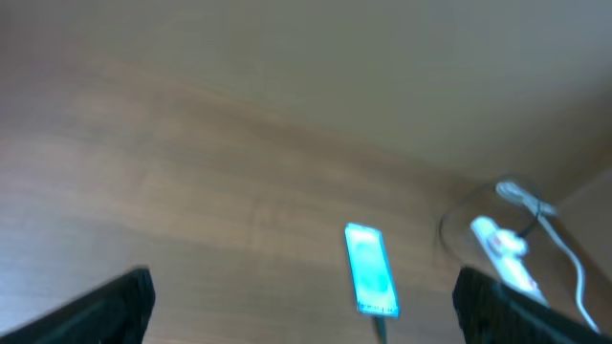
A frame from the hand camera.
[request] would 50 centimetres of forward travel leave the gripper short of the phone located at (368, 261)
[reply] no
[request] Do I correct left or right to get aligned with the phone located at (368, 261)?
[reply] right
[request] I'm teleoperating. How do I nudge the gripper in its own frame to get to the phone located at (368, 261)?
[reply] 9.7 centimetres to the right, 26.6 centimetres down, 30.4 centimetres forward
